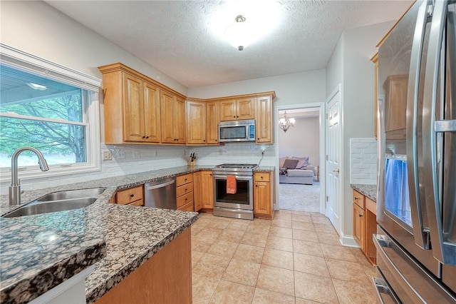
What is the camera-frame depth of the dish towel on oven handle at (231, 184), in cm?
319.7
